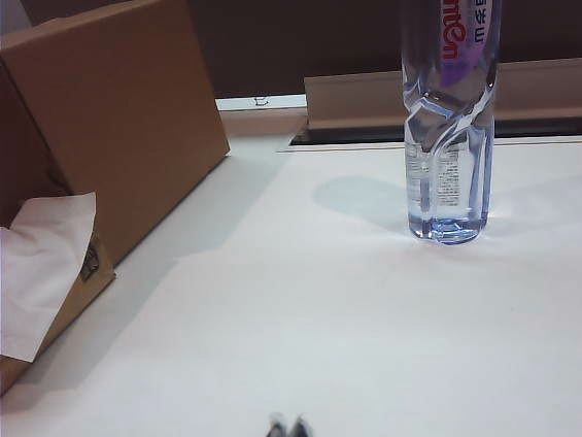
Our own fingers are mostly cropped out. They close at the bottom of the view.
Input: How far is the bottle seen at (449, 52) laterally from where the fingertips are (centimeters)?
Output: Right by 7.2 centimeters.
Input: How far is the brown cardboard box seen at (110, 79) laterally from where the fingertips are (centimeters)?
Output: Left by 17.5 centimeters.
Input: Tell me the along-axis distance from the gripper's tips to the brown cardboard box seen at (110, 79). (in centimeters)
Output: 31.9 centimeters.
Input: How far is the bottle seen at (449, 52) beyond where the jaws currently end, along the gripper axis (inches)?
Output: 9.4 inches.
